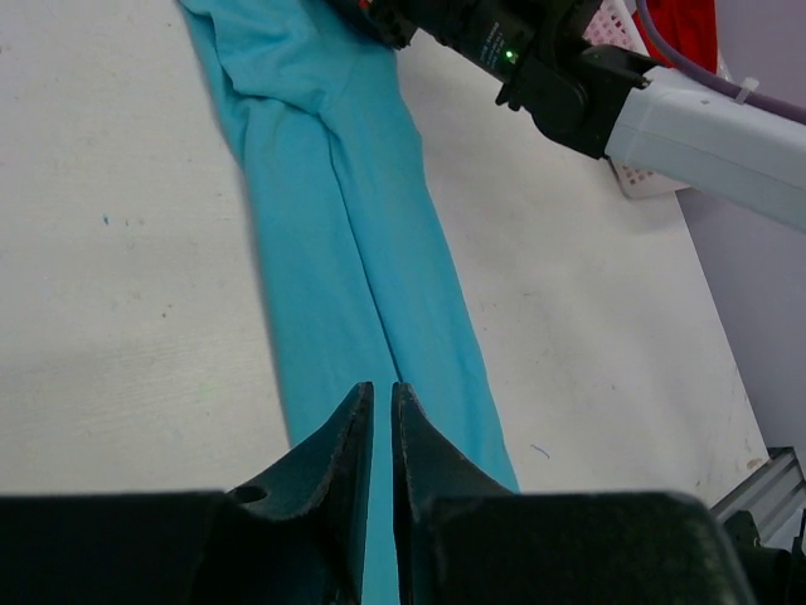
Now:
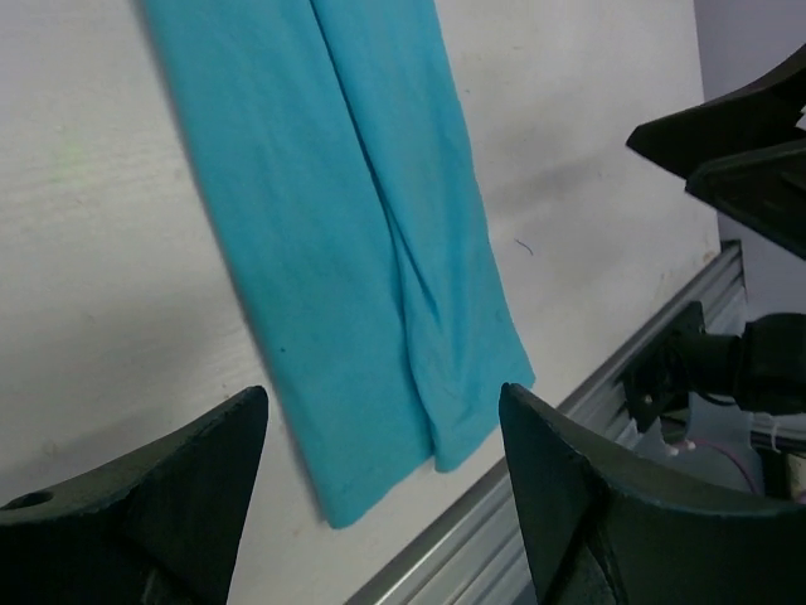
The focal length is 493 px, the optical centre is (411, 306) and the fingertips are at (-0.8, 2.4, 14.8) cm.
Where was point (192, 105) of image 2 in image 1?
[285, 352]
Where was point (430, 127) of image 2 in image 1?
[452, 358]
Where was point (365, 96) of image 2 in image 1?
[402, 340]
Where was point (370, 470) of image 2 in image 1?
out of view
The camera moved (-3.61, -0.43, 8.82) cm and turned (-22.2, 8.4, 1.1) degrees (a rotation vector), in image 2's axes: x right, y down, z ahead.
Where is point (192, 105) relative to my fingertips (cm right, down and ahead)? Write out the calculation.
Match in image 1: (285, 352)
Lens distortion: too large to triangulate
Depth ≈ 20.1 cm
Right of the camera ≈ -9.1 cm
Down from the camera ≈ -8.3 cm
Offset = (right, down, depth) - fingertips = (-9.1, -8.3, 20.1) - (-0.8, 2.4, 14.8) = (-8.3, -10.7, 5.3) cm
Between the fingers? no
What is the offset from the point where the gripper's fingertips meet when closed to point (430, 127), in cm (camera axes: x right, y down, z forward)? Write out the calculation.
Match in image 1: (452, 358)
Lens distortion: small
Corrected for the turn = (452, 358) rotated by (22.2, -8.4, -1.1) degrees = (378, 163)
Disparity in x = 378 - 430 = -52 px
Pixels from centre = 378 - 411 = -33 px
Depth = (focal length · move right - pixels from centre · move ahead) / disparity = (493 · (-3.61) - (-33) · 8.82) / (-52) = (-1779.73 - (-291.06)) / (-52) = -1488.67 / (-52) = 28.6 cm
Right of the camera = (x - centre x) · depth / focal length = (430 - 411) · 28.6 / 493 = 1.1 cm
Down from the camera = (y - centre y) · depth / focal length = (127 - 306) · 28.6 / 493 = -10.4 cm
Offset = (right, down, depth) - fingertips = (1.1, -10.4, 28.6) - (-0.8, 2.4, 14.8) = (1.9, -12.8, 13.8) cm
Between the fingers? no
